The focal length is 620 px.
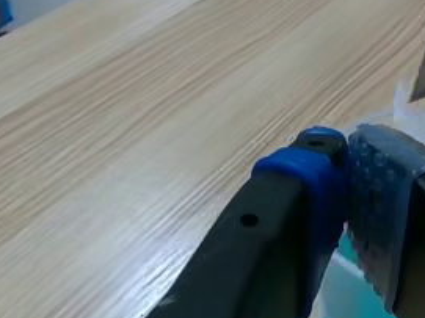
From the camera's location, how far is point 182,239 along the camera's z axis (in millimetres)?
306

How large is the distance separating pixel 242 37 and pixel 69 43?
0.384 ft

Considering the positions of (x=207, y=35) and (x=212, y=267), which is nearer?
(x=212, y=267)

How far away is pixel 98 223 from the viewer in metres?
0.317

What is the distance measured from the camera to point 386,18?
437mm

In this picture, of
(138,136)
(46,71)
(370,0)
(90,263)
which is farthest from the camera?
(370,0)

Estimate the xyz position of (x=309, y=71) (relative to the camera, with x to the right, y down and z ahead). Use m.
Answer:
(0.064, -0.057, 0.396)

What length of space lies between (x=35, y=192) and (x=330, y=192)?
252 mm

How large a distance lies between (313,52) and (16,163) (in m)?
0.197

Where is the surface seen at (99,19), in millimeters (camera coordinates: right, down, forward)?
(-79, -100, 449)

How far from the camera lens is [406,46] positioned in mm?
411

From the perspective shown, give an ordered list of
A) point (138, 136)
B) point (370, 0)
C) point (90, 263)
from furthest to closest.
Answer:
point (370, 0) > point (138, 136) > point (90, 263)

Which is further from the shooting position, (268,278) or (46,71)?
(46,71)

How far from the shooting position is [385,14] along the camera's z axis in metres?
0.440

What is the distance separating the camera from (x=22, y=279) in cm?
29.6

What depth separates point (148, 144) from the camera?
0.355 meters

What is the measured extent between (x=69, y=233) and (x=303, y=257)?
225 mm

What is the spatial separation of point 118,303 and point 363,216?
192 millimetres

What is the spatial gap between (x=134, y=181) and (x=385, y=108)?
155 mm

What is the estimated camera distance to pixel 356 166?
0.372 ft

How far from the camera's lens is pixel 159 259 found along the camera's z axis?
0.299 metres

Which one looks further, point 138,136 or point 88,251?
point 138,136

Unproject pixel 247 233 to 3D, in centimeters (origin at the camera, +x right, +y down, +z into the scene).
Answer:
(0.5, 1.0, 8.7)
